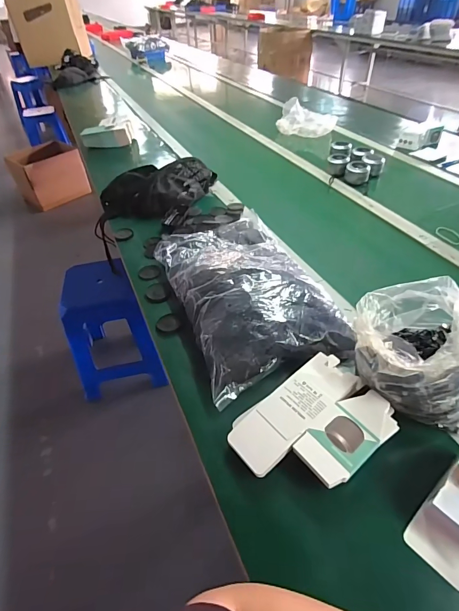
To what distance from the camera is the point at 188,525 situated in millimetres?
1362

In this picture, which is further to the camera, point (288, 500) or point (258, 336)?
point (258, 336)

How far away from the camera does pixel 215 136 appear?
5.467 ft

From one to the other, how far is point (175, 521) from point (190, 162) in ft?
4.355

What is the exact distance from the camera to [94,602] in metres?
1.162

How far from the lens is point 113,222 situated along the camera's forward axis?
1002 mm

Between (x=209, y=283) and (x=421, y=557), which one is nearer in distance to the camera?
(x=421, y=557)

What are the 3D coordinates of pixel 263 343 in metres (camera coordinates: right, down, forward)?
(0.056, 0.062, 0.579)

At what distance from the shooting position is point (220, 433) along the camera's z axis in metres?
0.527

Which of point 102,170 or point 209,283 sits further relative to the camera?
point 102,170

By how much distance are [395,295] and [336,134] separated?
1.259 m

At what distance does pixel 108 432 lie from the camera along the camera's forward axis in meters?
1.387

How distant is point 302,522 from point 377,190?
1093 millimetres

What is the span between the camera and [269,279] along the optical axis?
0.661 m

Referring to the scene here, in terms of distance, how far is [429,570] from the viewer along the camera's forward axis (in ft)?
1.305

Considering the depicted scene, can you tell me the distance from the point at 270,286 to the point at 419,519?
402mm

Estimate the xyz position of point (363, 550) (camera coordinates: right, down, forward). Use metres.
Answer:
(0.160, 0.293, 0.418)

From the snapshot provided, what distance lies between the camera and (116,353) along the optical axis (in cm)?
183.4

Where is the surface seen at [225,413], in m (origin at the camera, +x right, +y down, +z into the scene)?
(-0.006, 0.171, 0.552)

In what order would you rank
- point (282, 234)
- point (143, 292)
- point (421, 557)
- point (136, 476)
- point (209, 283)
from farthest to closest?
point (136, 476) > point (282, 234) > point (143, 292) > point (209, 283) > point (421, 557)

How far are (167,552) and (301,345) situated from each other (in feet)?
3.859

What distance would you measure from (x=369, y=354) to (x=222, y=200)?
0.770 metres

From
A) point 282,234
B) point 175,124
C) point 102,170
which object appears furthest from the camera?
point 175,124
